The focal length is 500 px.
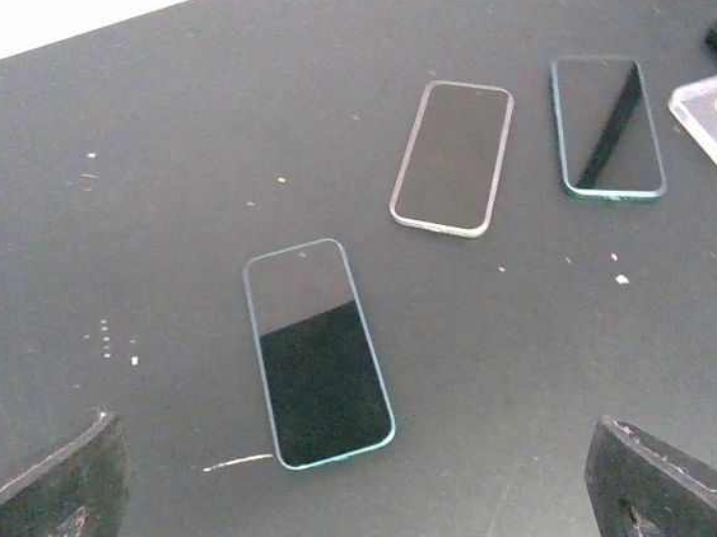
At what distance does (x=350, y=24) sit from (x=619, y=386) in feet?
1.32

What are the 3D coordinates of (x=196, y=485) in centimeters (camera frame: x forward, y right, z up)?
(29.0, -9.5, -12.8)

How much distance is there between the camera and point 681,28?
45.7cm

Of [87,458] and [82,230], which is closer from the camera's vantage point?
[87,458]

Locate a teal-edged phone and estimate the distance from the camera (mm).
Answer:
(316, 354), 322 mm

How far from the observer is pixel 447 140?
1.317ft

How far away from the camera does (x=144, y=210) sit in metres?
0.39

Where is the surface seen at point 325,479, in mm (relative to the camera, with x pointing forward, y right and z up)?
(286, -19, -122)

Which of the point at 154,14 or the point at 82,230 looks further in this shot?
the point at 154,14

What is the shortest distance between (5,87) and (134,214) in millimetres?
234

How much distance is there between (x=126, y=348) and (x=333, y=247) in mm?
157

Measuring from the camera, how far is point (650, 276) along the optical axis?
13.21 inches

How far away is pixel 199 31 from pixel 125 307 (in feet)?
1.02

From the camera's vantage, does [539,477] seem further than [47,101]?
No

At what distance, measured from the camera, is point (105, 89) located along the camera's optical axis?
0.47 metres

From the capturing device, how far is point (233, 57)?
48.0cm

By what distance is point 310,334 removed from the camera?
0.33m

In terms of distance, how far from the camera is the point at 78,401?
31.9cm
